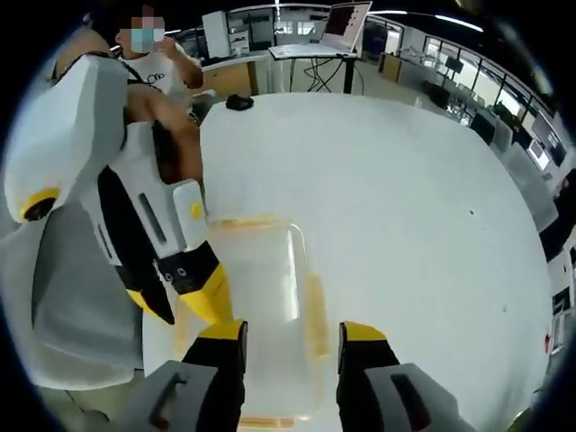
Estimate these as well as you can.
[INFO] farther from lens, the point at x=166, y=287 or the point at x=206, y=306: point at x=166, y=287
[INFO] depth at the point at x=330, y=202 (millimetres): 264
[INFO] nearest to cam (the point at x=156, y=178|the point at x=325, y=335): point at x=156, y=178
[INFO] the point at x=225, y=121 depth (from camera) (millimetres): 407
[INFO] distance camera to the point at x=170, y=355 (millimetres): 163
